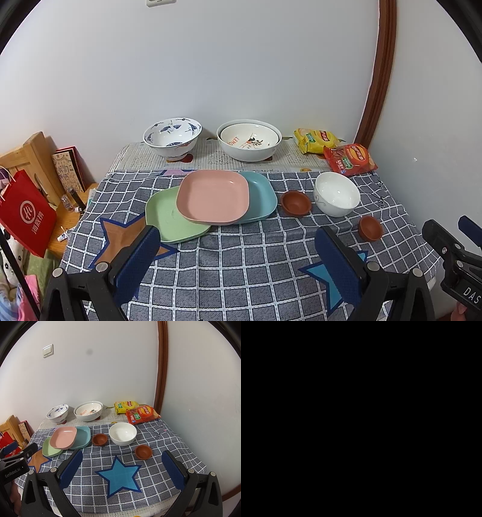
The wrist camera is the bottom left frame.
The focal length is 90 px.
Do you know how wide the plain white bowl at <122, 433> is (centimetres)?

11.9 centimeters

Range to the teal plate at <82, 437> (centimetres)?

44.3 centimeters

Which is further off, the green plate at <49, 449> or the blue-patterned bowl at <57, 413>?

the blue-patterned bowl

